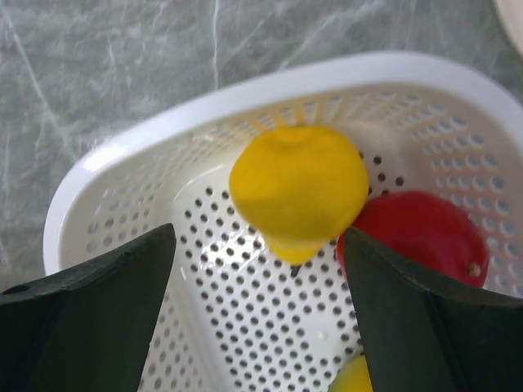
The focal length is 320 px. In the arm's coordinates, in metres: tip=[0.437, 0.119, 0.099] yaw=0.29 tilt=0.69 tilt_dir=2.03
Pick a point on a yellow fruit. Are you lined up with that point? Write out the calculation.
Yellow fruit: pixel (298, 181)
Where the gripper would land if lowered vertically: (264, 220)
Offset right in the picture ≈ 0.018 m
Offset up in the picture ≈ 0.022 m
Picture right, in the arm's axes = (cos(yaw), sin(yaw)) = (cos(0.29), sin(0.29)) = (0.958, 0.286)
Picture up, in the arm's axes = (-sin(yaw), cos(yaw)) = (-0.286, 0.958)
Move = offset right · picture right + offset up · picture up = 0.018 · (0.958, 0.286) + 0.022 · (-0.286, 0.958) = (0.011, 0.026) m
Target = tip + move = (0.437, 0.119) + (0.011, 0.026) = (0.448, 0.145) m
Length of the move = √(0.011² + 0.026²) = 0.028 m
Lined up (within 0.02 m)? 0.028 ≥ 0.02, so no
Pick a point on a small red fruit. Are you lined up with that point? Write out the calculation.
Small red fruit: pixel (422, 226)
Where the gripper would land if lowered vertically: (264, 220)
Offset right in the picture ≈ 0.078 m
Offset up in the picture ≈ 0.001 m
Picture right, in the arm's axes = (cos(yaw), sin(yaw)) = (cos(0.29), sin(0.29)) = (0.958, 0.286)
Picture up, in the arm's axes = (-sin(yaw), cos(yaw)) = (-0.286, 0.958)
Move = offset right · picture right + offset up · picture up = 0.078 · (0.958, 0.286) + 0.001 · (-0.286, 0.958) = (0.074, 0.023) m
Target = tip + move = (0.437, 0.119) + (0.074, 0.023) = (0.511, 0.142) m
Length of the move = √(0.074² + 0.023²) = 0.077 m
Lined up (within 0.02 m)? 0.077 ≥ 0.02, so no
